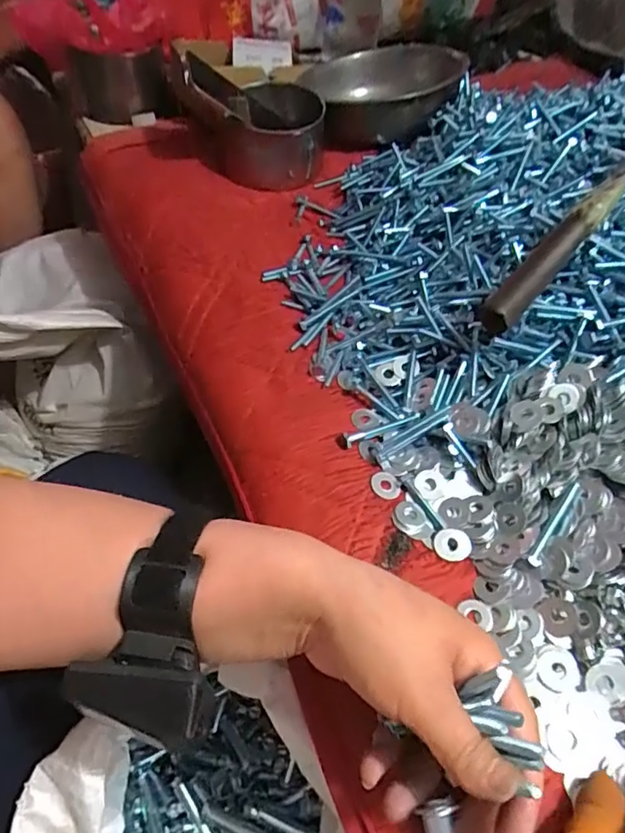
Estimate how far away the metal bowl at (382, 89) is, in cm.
75.2
